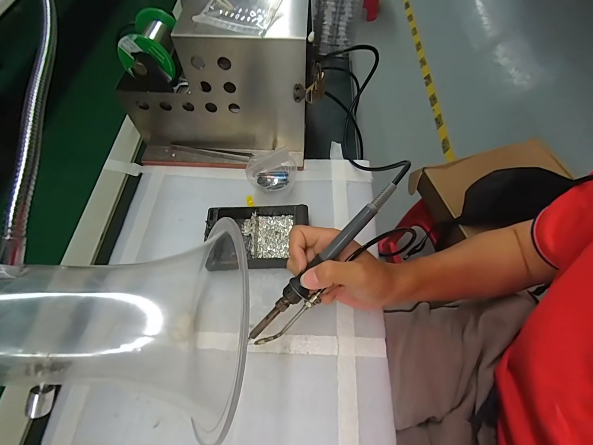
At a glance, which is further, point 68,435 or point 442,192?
point 442,192

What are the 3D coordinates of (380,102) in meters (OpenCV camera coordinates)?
(0.468, -0.666, 1.649)

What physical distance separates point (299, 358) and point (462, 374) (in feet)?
0.766

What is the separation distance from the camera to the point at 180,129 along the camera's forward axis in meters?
0.422

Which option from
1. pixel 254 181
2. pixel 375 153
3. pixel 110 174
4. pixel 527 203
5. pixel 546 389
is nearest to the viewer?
pixel 546 389

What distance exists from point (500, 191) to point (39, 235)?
1605 mm

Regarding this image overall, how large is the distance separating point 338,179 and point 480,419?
0.360 meters

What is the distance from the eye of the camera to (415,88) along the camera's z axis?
5.163 ft

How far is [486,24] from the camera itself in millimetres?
2077

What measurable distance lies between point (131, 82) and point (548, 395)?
0.558m

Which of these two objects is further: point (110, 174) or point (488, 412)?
point (110, 174)

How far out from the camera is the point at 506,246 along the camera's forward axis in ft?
1.253

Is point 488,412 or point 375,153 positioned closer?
point 488,412

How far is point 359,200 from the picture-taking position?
16.43 inches

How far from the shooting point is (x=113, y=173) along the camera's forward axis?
1.472 ft

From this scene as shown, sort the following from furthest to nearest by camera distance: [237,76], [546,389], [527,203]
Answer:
[527,203] > [237,76] > [546,389]

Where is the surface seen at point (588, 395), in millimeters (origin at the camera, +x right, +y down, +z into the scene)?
(227, 135, 231)

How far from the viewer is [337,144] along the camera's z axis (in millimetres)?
475

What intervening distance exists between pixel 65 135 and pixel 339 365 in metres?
1.472

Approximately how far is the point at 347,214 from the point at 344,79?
0.975 feet

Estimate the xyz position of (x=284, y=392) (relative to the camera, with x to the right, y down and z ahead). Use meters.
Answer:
(-0.012, 0.173, 0.301)

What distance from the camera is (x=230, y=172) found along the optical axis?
43.7 centimetres

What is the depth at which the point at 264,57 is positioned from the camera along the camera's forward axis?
0.326 metres
